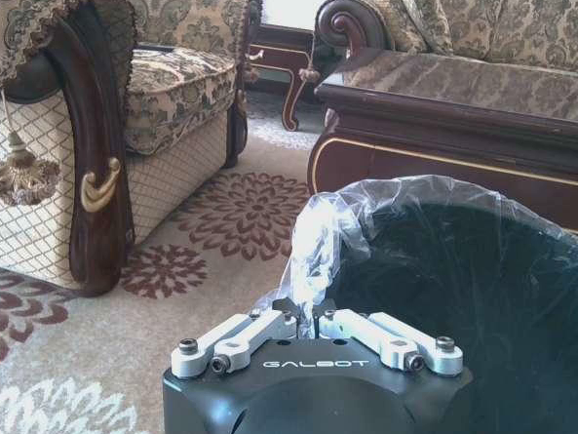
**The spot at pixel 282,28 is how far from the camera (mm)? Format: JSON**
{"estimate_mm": 1813}

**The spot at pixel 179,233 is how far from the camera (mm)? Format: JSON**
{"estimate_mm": 1119}

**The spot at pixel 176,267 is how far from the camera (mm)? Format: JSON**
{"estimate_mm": 986}

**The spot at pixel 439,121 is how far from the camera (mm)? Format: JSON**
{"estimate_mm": 655}

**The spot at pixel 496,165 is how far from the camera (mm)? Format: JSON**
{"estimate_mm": 685}

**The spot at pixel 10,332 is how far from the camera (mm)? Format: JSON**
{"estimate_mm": 752}

